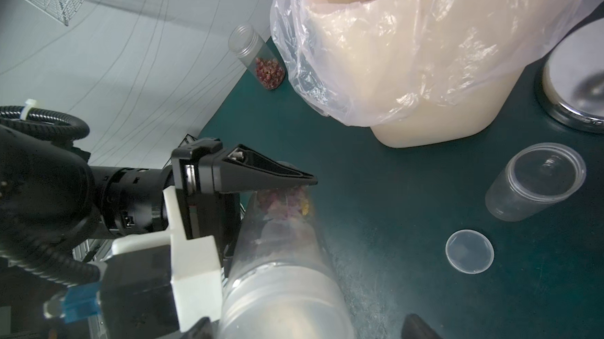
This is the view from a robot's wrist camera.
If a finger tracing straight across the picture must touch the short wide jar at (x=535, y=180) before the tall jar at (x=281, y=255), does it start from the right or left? right
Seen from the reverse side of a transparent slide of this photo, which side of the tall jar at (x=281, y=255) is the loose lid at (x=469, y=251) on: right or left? left
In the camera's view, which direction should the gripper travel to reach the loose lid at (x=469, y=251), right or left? right
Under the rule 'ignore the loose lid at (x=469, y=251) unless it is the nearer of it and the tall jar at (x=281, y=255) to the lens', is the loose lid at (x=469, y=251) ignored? yes
